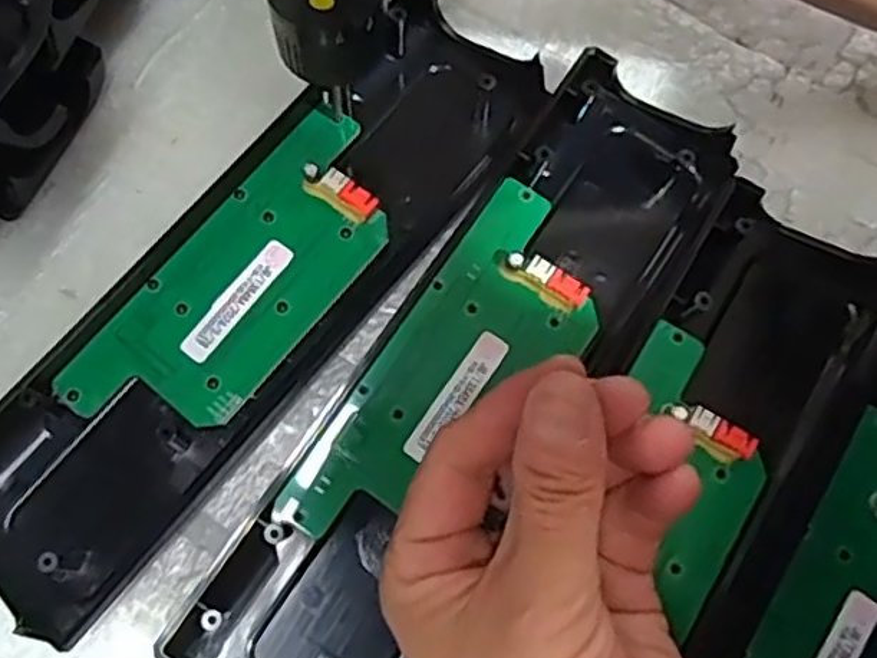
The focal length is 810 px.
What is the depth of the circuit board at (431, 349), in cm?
27.0
